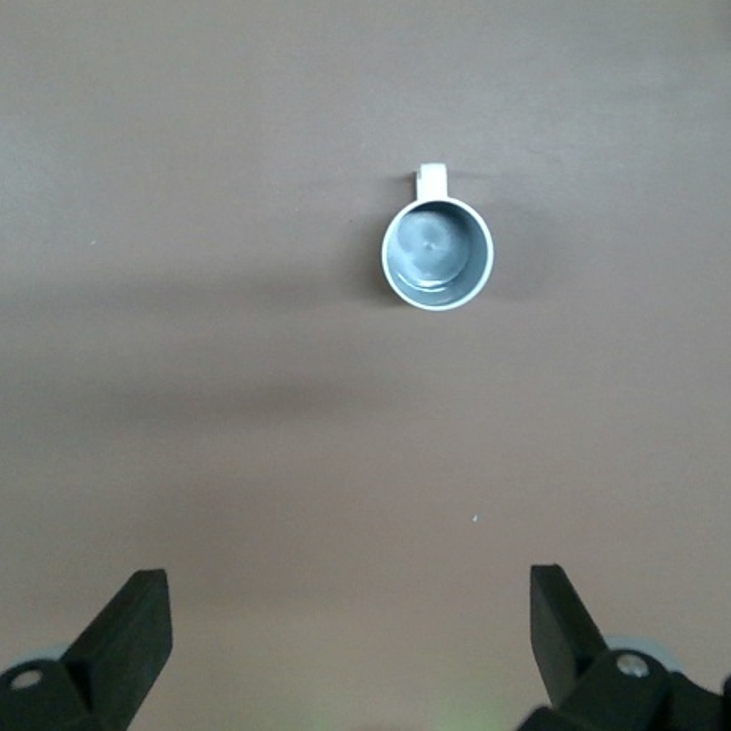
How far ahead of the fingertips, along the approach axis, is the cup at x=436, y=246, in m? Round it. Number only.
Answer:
0.39
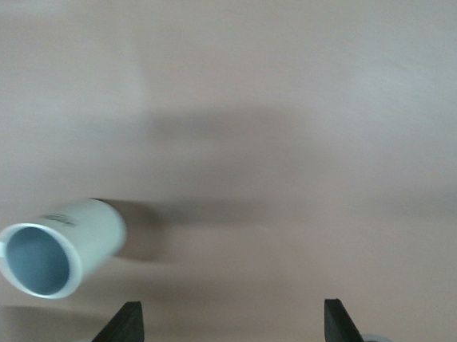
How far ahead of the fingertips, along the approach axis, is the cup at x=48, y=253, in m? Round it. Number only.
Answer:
0.18
